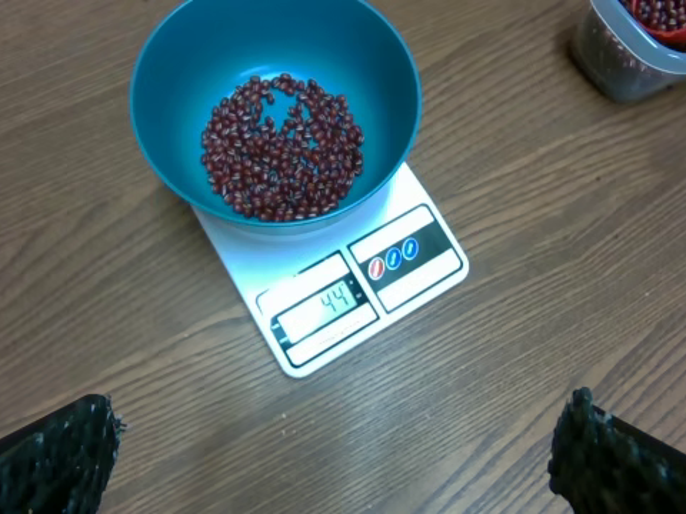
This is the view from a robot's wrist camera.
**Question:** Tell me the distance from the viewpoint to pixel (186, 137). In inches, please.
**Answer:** The range from the camera to pixel (186, 137) is 12.4 inches.

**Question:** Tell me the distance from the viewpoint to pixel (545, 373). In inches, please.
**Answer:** The range from the camera to pixel (545, 373) is 13.0 inches.

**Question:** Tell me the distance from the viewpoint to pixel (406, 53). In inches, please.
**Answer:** The range from the camera to pixel (406, 53) is 11.0 inches.

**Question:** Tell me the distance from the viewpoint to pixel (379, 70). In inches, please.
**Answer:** The range from the camera to pixel (379, 70) is 12.3 inches.

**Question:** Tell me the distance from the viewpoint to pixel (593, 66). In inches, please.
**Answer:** The range from the camera to pixel (593, 66) is 15.0 inches.

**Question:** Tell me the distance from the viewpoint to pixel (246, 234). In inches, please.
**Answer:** The range from the camera to pixel (246, 234) is 12.7 inches.

